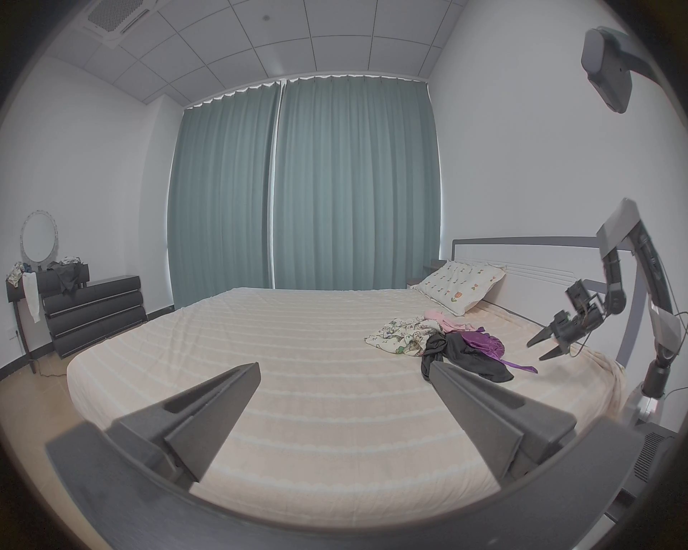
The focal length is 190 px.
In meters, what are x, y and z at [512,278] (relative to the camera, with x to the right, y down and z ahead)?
(0.974, 0.018, 0.837)

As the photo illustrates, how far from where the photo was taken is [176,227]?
184.7 centimetres

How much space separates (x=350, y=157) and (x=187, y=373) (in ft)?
6.810

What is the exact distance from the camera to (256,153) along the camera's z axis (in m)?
1.724

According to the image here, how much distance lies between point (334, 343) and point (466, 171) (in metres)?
1.651

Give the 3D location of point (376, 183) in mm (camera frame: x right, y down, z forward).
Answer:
(336, -930, 1770)

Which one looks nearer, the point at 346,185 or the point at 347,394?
the point at 347,394

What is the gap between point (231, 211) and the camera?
5.993ft

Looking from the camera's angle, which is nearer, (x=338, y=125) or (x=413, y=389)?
(x=413, y=389)

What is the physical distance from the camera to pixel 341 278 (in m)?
1.920

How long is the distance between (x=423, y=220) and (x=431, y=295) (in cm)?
94.7

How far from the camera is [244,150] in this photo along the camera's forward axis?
171.6 centimetres

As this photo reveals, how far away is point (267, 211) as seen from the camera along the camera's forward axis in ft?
5.965

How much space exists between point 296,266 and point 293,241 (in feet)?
0.848

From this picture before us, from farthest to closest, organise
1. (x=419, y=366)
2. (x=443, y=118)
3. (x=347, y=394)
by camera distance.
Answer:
(x=443, y=118)
(x=419, y=366)
(x=347, y=394)

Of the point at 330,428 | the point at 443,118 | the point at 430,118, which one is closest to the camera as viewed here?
the point at 330,428

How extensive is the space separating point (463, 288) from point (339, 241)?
1.221m

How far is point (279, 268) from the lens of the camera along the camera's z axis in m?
1.916

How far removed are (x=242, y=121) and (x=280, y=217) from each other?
1367 millimetres

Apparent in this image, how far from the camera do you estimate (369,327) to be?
84.1 centimetres

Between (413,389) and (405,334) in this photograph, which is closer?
(413,389)

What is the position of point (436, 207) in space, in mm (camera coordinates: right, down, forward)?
(985, -720, 1786)

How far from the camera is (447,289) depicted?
116.8 centimetres
